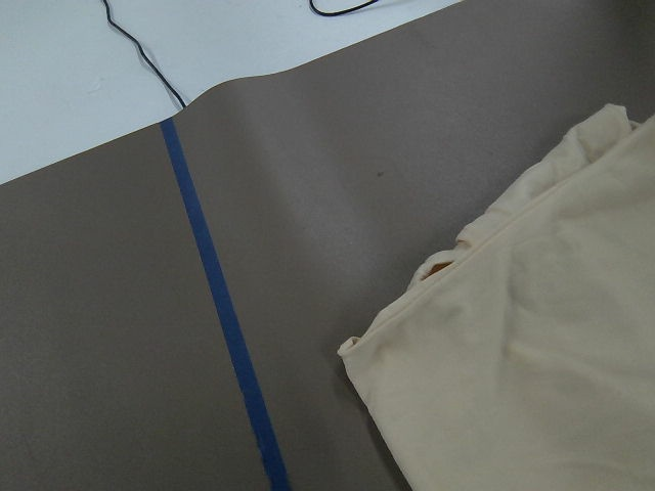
Which has more distance from the camera: the point at (x=449, y=134) or the point at (x=334, y=367)?
(a) the point at (x=449, y=134)
(b) the point at (x=334, y=367)
=> a
which of the point at (x=468, y=164) and the point at (x=543, y=475) does the camera see from farther away
(a) the point at (x=468, y=164)
(b) the point at (x=543, y=475)
=> a
Please estimate how far the point at (x=125, y=216) lies from the point at (x=449, y=134).
(a) 22.2 centimeters
(b) 81.8 centimeters
(c) 11.6 centimeters
(d) 42.6 centimeters
=> a
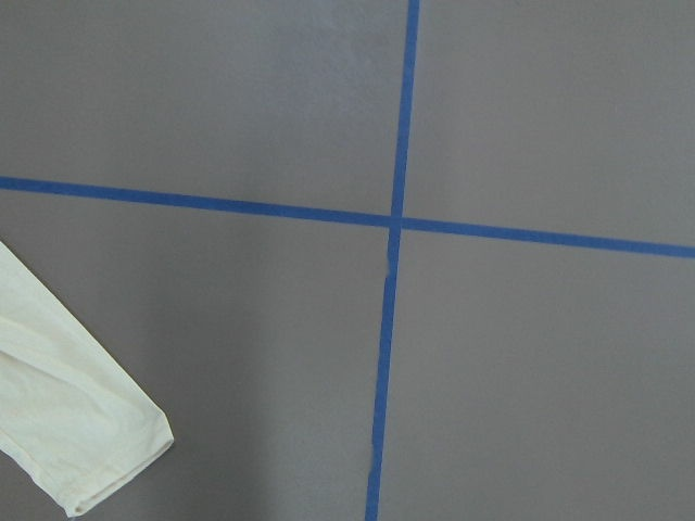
Please estimate how far the point at (x=141, y=134) lies from the point at (x=555, y=506).
(a) 45.6 centimeters
(b) 21.9 centimeters
=> a
